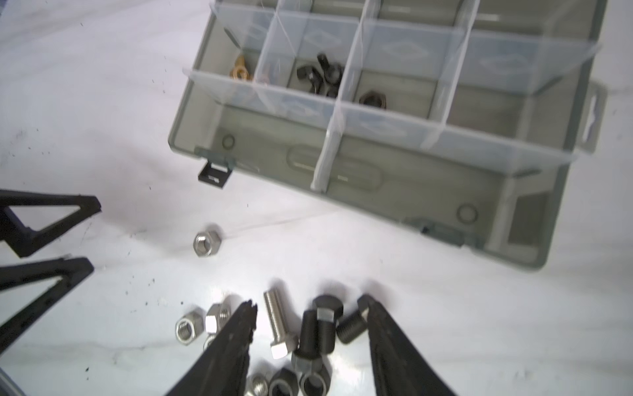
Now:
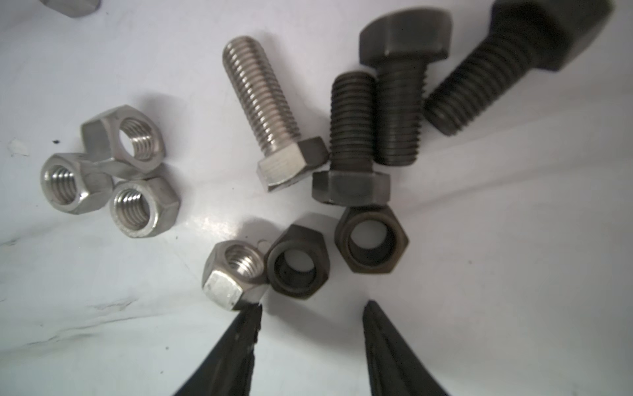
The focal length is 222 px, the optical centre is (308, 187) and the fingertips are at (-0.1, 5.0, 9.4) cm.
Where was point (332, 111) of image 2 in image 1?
[302, 326]
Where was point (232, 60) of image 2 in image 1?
[267, 298]
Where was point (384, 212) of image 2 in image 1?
[319, 374]
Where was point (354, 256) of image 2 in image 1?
[306, 390]
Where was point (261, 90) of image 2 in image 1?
[277, 313]
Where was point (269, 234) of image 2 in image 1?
[272, 370]
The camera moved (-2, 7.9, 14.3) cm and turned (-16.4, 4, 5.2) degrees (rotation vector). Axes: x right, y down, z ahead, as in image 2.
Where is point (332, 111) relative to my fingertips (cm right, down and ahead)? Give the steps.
In image 1: (302, 326)
Lens distortion: small, but non-square pixels can throw off triangulation
Depth ≈ 7.6 cm
Right of the camera ≈ 0.8 cm
Down from the camera ≈ -2.4 cm
Offset = (right, down, depth) − fingertips = (0.8, -2.4, 7.6) − (-0.1, 5.0, 9.4) = (0.9, -7.4, -1.8) cm
Between the fingers? no
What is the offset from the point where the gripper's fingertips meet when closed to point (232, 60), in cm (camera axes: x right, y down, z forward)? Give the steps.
In image 1: (267, 298)
Lens distortion: small, but non-square pixels can throw off triangulation
Depth ≈ 7.7 cm
Right of the camera ≈ -2.6 cm
Down from the camera ≈ -4.1 cm
Offset = (right, down, depth) − fingertips = (-2.6, -4.1, 7.7) − (-0.1, 5.0, 9.4) = (-2.5, -9.1, -1.7) cm
Between the fingers? no
